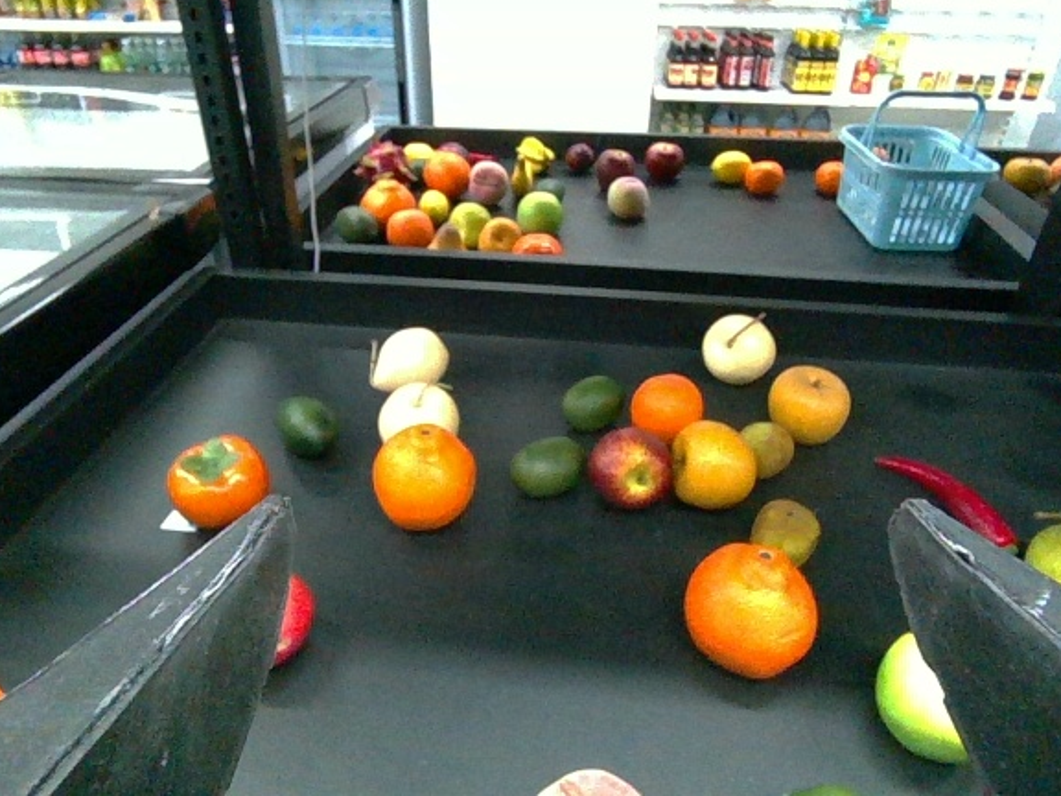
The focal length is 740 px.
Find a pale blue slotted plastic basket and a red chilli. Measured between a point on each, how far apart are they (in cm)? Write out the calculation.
Pale blue slotted plastic basket: pixel (909, 198), depth ≈ 123.2 cm
Red chilli: pixel (962, 502), depth ≈ 69.5 cm
Gap in the image plane ≈ 47.2 cm
Depth gap = 123.2 - 69.5 = 53.7 cm
Distance = sqrt(gap in the image plane^2 + depth gap^2) = sqrt(47.2^2 + 53.7^2) = 71.5 cm
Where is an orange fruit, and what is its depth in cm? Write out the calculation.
Position in the image: (750, 607)
Edge pixels: (700, 651), (799, 571)
Size in the image = sqrt((799 - 700)^2 + (651 - 571)^2) = 127 px
Physical size ≈ 9.6 cm
Distance = focal length * physical size / size in the image = 740 * 9.6 / 127 = 55.9 cm
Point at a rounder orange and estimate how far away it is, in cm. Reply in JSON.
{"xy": [667, 400], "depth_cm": 77.4}
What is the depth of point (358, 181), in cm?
144.4
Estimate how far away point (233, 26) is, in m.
0.921
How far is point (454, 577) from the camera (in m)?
0.645
